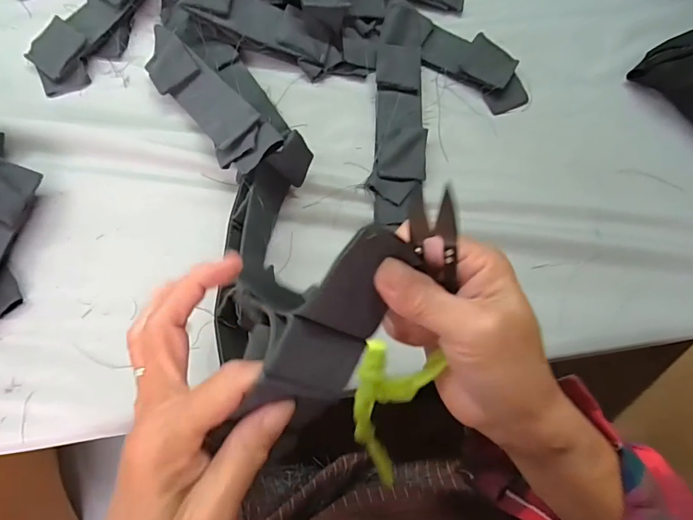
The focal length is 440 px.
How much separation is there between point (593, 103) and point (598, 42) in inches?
3.41

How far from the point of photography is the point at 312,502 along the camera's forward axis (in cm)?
38.3

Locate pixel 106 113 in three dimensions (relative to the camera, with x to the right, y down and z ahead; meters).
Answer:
(-0.239, -0.145, 0.431)

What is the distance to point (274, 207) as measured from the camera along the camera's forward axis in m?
0.386

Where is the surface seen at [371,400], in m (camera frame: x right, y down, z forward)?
(0.016, 0.089, 0.277)

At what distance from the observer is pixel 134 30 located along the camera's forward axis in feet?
1.501

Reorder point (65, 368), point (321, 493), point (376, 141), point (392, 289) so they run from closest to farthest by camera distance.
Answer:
point (392, 289), point (65, 368), point (321, 493), point (376, 141)

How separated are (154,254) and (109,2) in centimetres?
26.9

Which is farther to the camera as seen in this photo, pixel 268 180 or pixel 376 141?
pixel 376 141

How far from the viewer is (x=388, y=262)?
0.662ft

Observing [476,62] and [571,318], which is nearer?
[571,318]

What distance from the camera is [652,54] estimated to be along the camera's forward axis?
46.6 centimetres

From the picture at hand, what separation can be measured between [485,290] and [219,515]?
0.155 meters

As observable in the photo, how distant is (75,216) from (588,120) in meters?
0.509

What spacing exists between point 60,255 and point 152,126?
149 millimetres

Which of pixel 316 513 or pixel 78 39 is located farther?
pixel 78 39

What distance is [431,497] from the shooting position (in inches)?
15.95

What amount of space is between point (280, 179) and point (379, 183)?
9.1cm

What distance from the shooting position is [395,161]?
1.356 ft

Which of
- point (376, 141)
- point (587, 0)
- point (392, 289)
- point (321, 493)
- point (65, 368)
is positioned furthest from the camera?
point (587, 0)

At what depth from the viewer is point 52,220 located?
38.6 centimetres

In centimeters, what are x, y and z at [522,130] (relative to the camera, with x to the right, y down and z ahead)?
(17.7, -13.1, 44.8)

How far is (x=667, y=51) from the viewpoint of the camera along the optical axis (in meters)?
0.450
